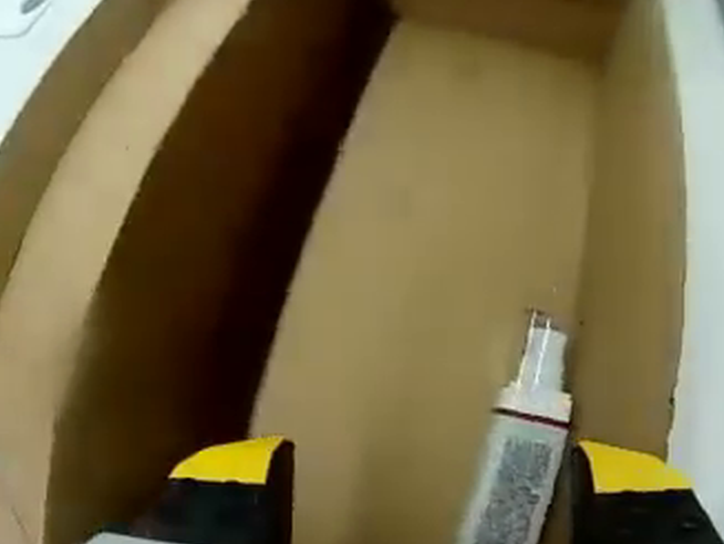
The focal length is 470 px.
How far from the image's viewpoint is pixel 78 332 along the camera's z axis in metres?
0.113

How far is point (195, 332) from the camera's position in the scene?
16.3 centimetres

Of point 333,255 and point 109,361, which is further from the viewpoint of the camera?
point 333,255

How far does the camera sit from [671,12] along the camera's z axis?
0.245m

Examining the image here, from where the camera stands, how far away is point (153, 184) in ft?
0.426

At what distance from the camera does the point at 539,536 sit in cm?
14.6

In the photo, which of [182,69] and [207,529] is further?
[182,69]

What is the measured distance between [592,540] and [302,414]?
0.441ft

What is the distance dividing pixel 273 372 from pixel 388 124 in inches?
5.14

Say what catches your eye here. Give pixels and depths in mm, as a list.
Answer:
- open brown cardboard shoe box (454,162): 216 mm
- small spray bottle (505,489): 144 mm

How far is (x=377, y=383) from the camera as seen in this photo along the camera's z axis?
18.8cm

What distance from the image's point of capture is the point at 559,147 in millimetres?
214

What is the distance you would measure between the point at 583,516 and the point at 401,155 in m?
0.178

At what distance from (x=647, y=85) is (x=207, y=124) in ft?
0.543

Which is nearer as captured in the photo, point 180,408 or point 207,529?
point 207,529

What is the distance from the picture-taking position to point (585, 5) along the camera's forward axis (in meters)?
0.190

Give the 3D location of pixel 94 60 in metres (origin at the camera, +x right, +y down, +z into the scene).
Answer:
(-0.170, -0.122, 0.231)

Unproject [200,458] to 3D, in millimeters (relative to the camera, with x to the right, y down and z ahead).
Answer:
(-39, 44, 99)
